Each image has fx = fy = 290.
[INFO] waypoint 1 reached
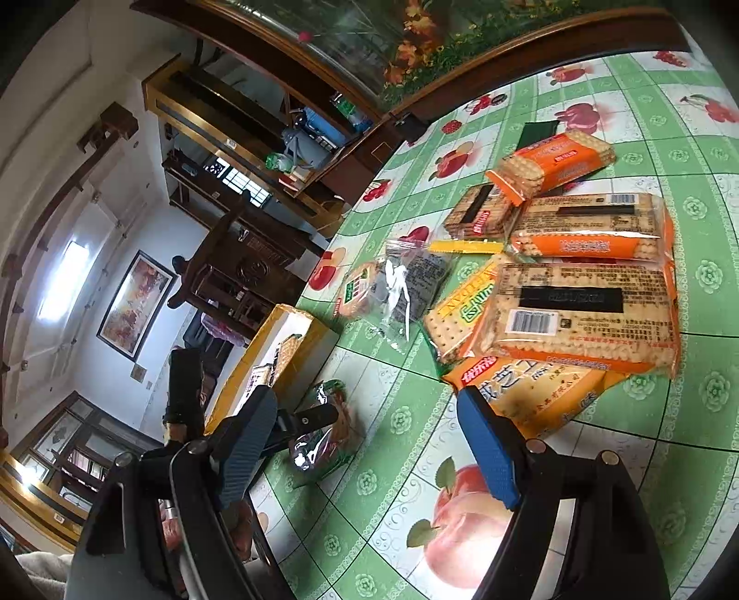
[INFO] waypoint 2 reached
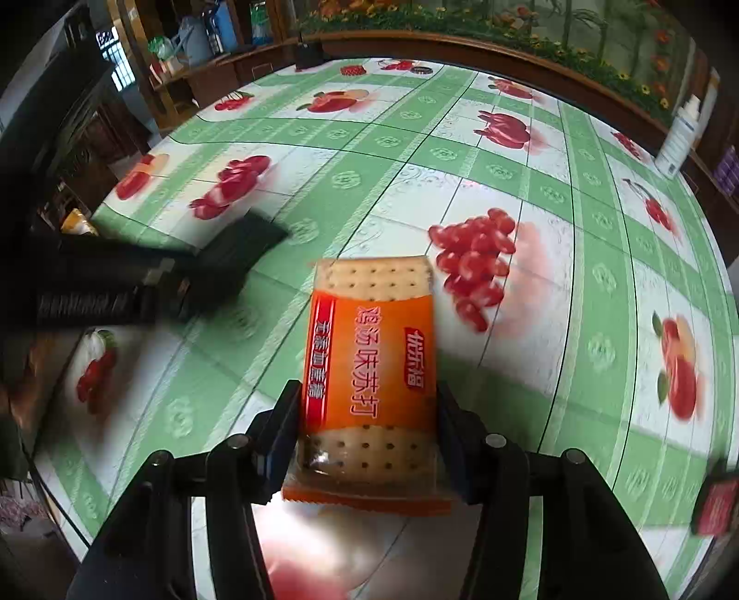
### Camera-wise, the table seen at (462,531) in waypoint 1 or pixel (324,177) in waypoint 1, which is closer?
the table seen at (462,531) in waypoint 1

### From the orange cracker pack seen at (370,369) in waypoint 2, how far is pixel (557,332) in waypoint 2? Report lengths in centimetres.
10.6 centimetres

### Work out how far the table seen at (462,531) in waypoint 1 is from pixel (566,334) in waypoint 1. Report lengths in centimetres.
12.1 centimetres

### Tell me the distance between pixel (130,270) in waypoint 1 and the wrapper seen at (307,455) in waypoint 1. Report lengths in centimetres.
532.1 centimetres

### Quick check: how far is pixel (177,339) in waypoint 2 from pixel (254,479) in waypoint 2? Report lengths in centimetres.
12.1 centimetres

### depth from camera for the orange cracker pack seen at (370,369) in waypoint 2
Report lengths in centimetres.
10.8 centimetres

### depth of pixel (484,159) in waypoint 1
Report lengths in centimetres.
30.0 centimetres

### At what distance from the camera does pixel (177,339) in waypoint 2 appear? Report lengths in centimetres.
14.6 centimetres

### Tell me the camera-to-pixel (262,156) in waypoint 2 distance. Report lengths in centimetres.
22.6 centimetres

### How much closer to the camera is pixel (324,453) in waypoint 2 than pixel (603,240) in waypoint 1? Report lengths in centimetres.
2.1 centimetres

